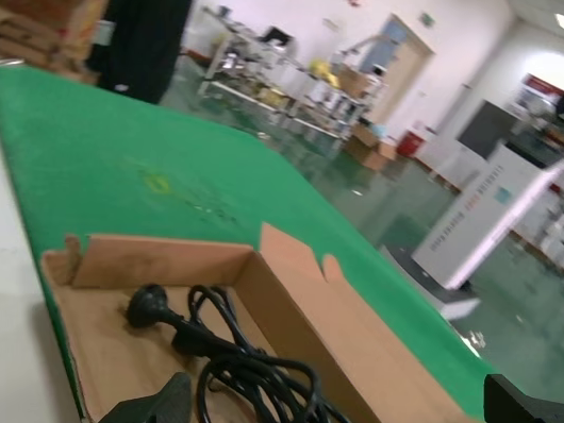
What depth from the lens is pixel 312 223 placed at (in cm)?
74.3

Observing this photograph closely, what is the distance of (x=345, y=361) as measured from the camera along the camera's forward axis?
1.249 feet

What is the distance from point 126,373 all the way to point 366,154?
539.6 centimetres

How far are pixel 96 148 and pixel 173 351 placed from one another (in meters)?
0.333

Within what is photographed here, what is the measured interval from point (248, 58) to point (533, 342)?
411.8 centimetres

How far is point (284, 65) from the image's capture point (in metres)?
5.091

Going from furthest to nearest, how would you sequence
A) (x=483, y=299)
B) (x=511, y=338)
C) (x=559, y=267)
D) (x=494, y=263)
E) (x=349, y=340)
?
(x=559, y=267) > (x=494, y=263) > (x=483, y=299) > (x=511, y=338) > (x=349, y=340)

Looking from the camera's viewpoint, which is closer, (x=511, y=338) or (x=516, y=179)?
(x=516, y=179)

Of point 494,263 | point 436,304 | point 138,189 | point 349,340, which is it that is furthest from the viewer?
point 494,263

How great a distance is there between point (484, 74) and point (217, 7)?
4.338 metres

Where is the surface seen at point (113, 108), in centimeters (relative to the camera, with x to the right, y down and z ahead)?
(-27.7, -16.9, 70.1)

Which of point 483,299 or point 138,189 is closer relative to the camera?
point 138,189

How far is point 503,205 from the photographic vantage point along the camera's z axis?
2.171m

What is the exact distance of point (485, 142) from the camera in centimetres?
573.2

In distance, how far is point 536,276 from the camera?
5073 mm

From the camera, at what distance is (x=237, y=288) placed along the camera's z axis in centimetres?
45.9

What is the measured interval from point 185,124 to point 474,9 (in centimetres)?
674.7

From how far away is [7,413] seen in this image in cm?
25.6

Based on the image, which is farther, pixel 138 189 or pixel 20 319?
pixel 138 189

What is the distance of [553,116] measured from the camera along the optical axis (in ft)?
7.345

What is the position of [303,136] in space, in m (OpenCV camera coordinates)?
(0.270, -0.915, 5.090)

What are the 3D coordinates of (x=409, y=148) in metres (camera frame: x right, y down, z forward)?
(2.107, -1.049, 6.795)

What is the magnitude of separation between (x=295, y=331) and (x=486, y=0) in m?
7.237
